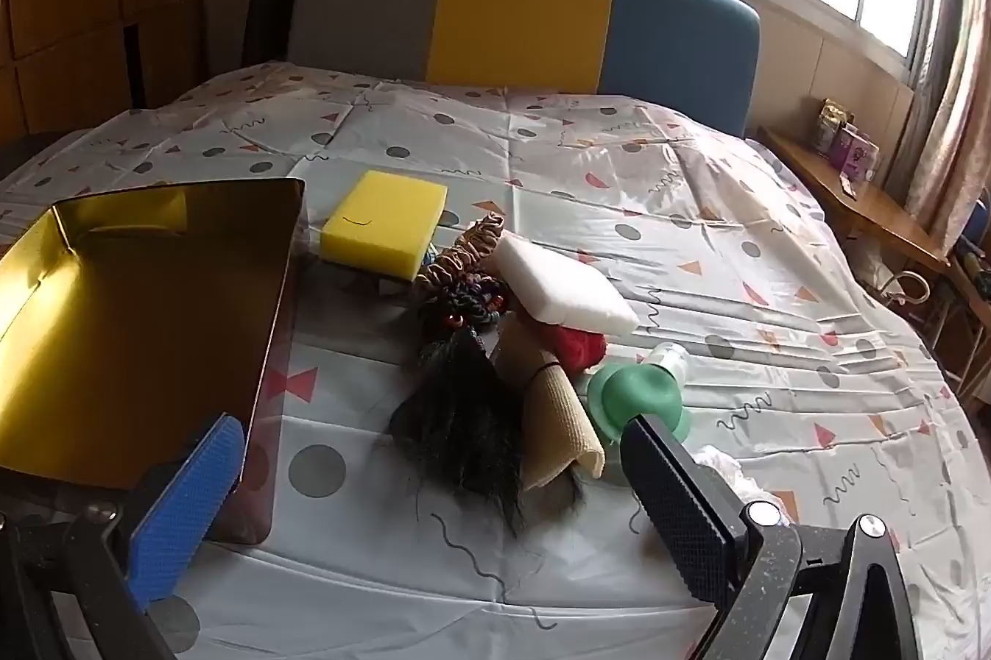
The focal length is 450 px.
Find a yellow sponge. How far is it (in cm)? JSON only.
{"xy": [379, 231], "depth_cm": 30.4}
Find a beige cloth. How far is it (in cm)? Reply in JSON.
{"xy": [559, 434], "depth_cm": 21.5}
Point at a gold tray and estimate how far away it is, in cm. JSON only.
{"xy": [133, 318], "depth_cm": 29.1}
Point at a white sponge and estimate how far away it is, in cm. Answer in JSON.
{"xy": [559, 291], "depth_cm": 23.2}
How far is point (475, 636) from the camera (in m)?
0.159
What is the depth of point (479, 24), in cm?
87.5
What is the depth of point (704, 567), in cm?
6.0
